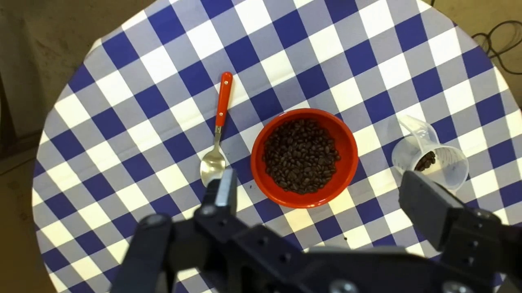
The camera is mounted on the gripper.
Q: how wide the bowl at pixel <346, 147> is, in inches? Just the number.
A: 6.6
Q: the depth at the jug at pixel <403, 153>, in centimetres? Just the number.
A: 48.7
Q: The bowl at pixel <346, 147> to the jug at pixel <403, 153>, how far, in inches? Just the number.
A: 3.8
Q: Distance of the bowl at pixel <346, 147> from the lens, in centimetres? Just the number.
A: 48.2
